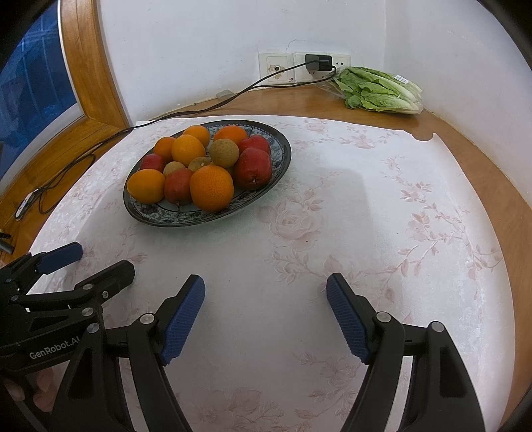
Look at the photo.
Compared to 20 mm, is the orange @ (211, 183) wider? yep
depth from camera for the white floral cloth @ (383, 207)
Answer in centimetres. That's 15.4 cm.
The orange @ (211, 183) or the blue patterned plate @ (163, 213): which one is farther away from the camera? The more distant is the blue patterned plate.
